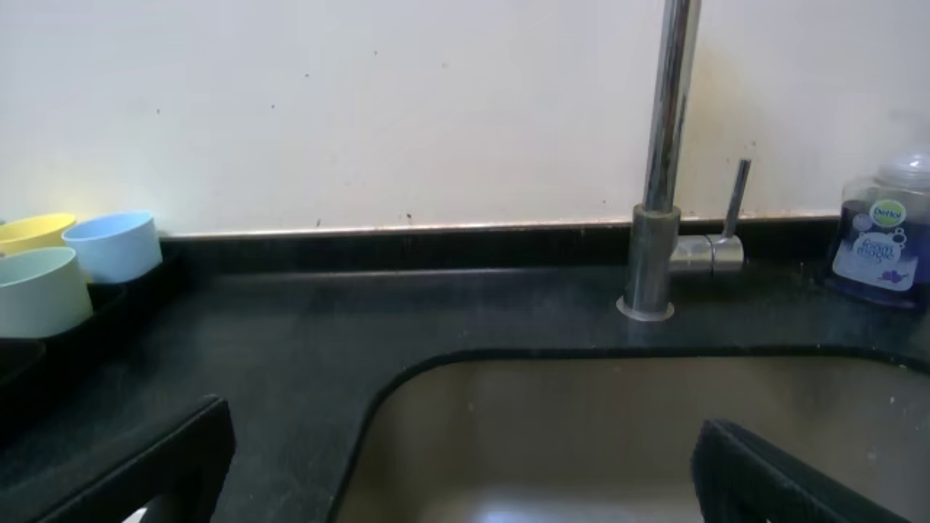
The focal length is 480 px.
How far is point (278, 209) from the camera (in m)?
0.504
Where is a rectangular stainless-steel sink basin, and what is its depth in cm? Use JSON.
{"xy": [509, 442], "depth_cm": 36.0}
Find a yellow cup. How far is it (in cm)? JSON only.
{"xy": [34, 233], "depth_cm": 47.6}
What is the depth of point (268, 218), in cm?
50.8
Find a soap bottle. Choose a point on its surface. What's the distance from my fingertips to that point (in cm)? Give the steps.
Where the fingertips would meet: at (464, 412), depth ≈ 9.9 cm
Soap bottle: at (876, 269), depth ≈ 41.0 cm
Forward = object depth − fingertip depth = 41.0 − 9.9 = 31.1 cm
Right of the fingertips ≈ 35.9 cm
Down from the fingertips ≈ -2.8 cm
Total distance = √(forward² + right² + down²) = √(31.1² + 35.9² + (-2.8)²) = 47.6 cm
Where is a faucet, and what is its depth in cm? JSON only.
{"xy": [663, 253], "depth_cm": 38.9}
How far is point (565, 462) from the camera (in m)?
0.341
